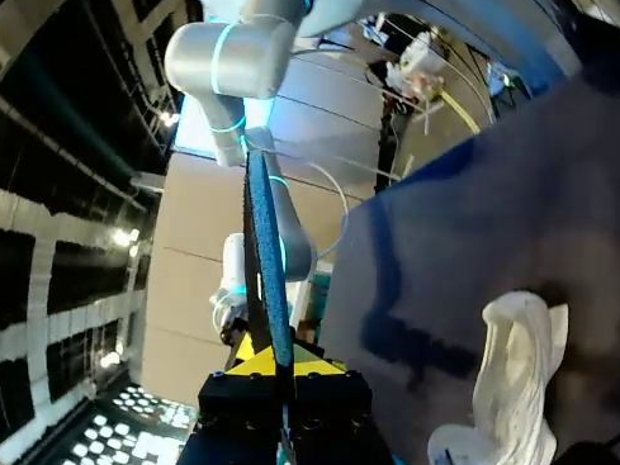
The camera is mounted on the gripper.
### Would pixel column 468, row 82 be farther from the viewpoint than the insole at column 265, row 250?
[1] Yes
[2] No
[1]

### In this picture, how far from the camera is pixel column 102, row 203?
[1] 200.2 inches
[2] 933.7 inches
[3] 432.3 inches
[1]

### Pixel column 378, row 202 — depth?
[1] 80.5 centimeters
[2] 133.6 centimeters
[1]

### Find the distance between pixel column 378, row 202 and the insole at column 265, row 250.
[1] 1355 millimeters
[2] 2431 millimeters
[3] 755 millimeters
[3]

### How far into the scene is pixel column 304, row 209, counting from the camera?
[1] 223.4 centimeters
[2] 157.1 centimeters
[1]

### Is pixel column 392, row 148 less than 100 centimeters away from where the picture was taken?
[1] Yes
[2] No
[2]

